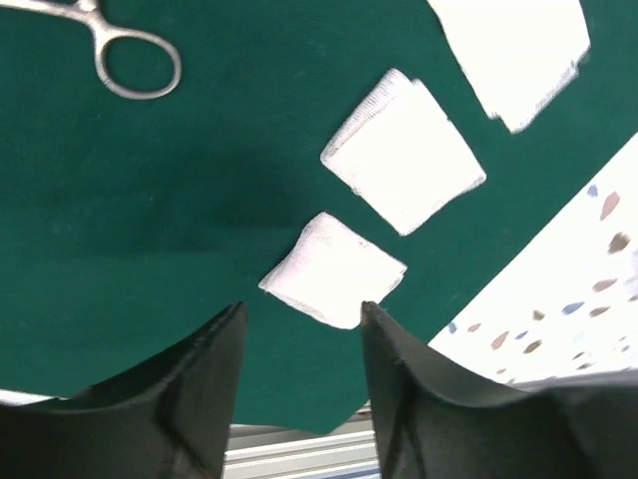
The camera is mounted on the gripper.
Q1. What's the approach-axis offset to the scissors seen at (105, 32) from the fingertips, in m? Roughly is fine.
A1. 0.05 meters

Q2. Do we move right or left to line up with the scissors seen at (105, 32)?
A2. Left

